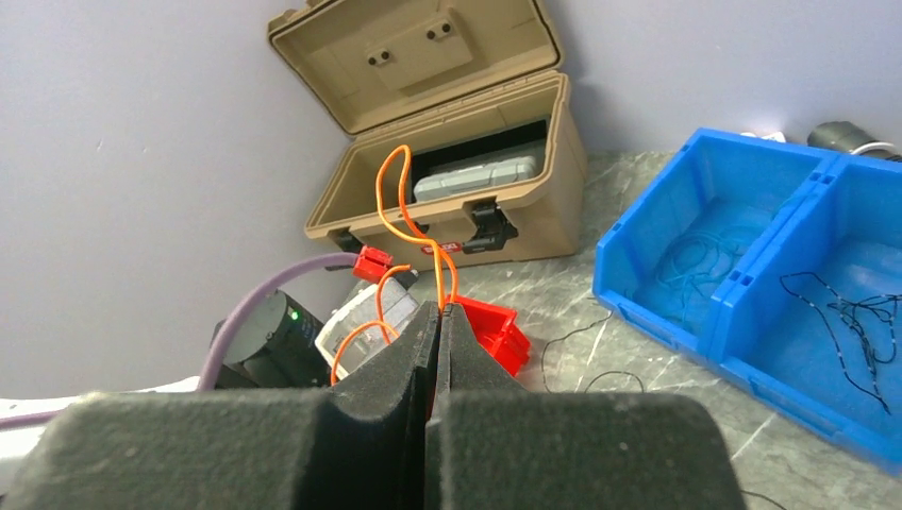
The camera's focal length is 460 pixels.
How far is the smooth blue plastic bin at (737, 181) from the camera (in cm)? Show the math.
Physical span ≈ 25.0 cm
Edges: (635, 326), (757, 139)
Apparent span = √((757 - 635)² + (326 - 139)²) = 223 px
Distance = focal length · physical span / apparent span = 460 · 25.0 / 223 = 51.6 cm
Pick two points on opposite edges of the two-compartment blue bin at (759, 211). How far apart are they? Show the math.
Physical span ≈ 24.9 cm
Edges: (734, 383), (866, 158)
Apparent span = √((866 - 734)² + (383 - 158)²) = 261 px
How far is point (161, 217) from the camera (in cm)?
69.7
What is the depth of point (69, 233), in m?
0.620
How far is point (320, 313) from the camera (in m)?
0.911
